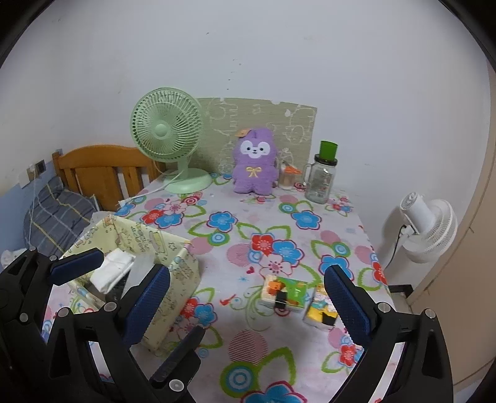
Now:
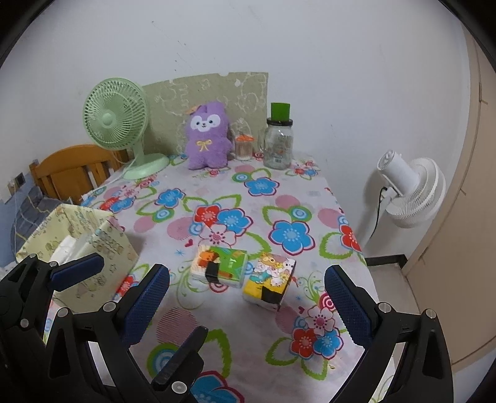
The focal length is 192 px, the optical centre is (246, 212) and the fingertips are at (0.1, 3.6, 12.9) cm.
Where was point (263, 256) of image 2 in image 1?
[320, 287]
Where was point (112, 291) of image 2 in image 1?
[178, 312]
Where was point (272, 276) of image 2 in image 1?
[328, 303]
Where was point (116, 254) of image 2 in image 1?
[187, 280]
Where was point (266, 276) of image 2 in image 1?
[324, 304]
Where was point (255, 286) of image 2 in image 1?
[317, 312]
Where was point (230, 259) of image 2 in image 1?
[295, 289]
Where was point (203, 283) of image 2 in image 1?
[269, 308]
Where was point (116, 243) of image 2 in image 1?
[189, 269]
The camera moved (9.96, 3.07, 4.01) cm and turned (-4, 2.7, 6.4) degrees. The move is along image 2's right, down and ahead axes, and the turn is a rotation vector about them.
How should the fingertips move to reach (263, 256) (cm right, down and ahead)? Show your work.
Match in image 1: (320, 287)
Lens distortion: too large to triangulate
Depth by eye ≈ 26.0 cm
Right of the camera ≈ 2.4 cm
Down from the camera ≈ 6.2 cm
From the fingertips = (right, down, depth) - fingertips = (2.4, 6.2, 26.0) - (0.1, 3.6, 12.9) = (2.3, 2.6, 13.1) cm
Is that point where the fingertips would close? no
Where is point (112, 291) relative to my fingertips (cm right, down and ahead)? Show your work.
Match in image 1: (178, 312)
Lens distortion: too large to triangulate
Depth by eye ≈ 21.5 cm
Right of the camera ≈ -19.8 cm
Down from the camera ≈ 11.7 cm
From the fingertips = (right, down, depth) - fingertips = (-19.8, 11.7, 21.5) - (0.1, 3.6, 12.9) = (-19.9, 8.1, 8.6) cm
Is that point where the fingertips would close? no
